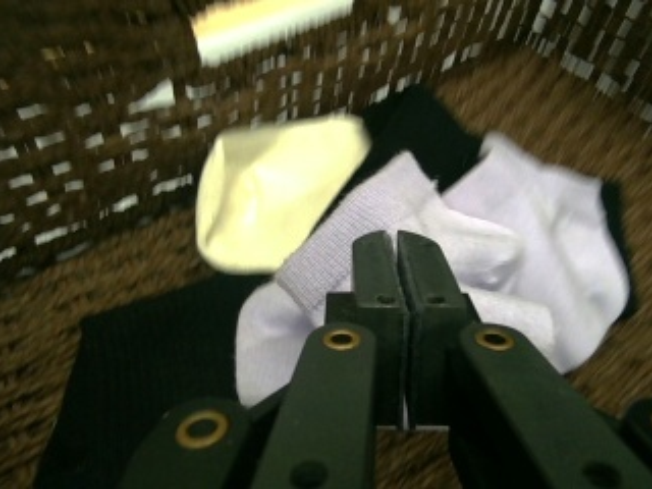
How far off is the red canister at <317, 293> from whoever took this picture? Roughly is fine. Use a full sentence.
I'd need a view that shows the red canister, and this one doesn't.
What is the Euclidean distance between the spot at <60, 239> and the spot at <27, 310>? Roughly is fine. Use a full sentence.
The real-world distance between the spot at <60, 239> and the spot at <27, 310> is approximately 0.03 metres.
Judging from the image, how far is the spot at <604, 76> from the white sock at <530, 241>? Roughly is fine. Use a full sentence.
The white sock at <530, 241> lies at a distance from the spot at <604, 76> of about 0.17 metres.
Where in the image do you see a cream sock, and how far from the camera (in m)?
<272, 188>, 0.20 metres
